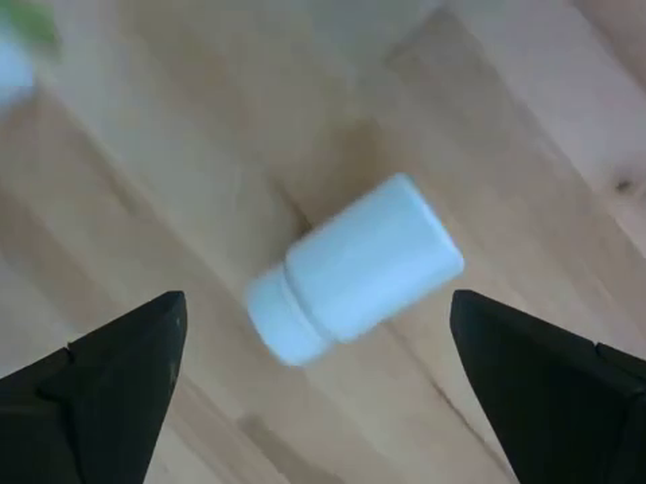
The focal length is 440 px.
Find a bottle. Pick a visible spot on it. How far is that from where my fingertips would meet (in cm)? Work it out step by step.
Where the fingertips would meet: at (330, 313), depth: about 10.9 cm
Bottle: at (378, 256), depth: about 13.7 cm
Ahead = object depth - fingertip depth = 13.7 - 10.9 = 2.8 cm
Right of the fingertips: about 1.8 cm
Down from the fingertips: about -1.3 cm
Total distance = sqrt(ahead^2 + right^2 + down^2) = sqrt(2.8^2 + 1.8^2 + (-1.3)^2) = 3.6 cm
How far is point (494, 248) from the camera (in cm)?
17.2
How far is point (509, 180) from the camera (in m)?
0.166
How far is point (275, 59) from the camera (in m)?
0.166
